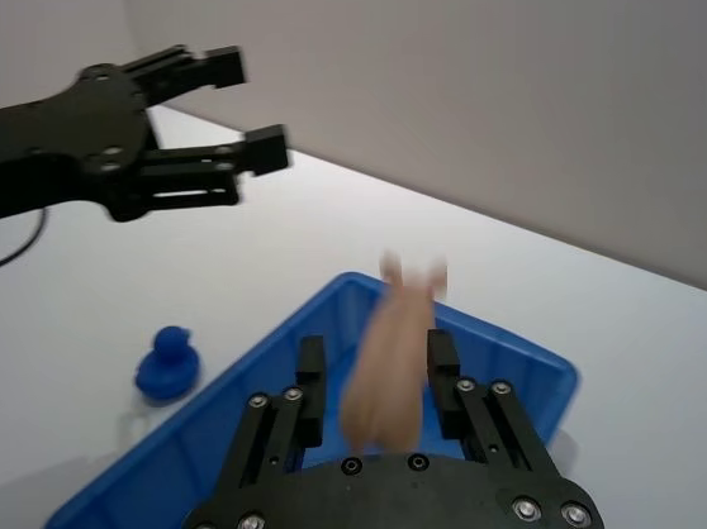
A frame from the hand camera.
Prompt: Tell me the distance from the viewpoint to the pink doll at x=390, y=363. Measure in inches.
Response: 6.4 in

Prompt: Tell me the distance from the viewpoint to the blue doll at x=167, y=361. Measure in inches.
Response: 14.6 in

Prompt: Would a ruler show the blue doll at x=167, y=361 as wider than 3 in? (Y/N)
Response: N

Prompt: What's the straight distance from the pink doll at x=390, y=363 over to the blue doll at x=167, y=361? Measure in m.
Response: 0.264 m

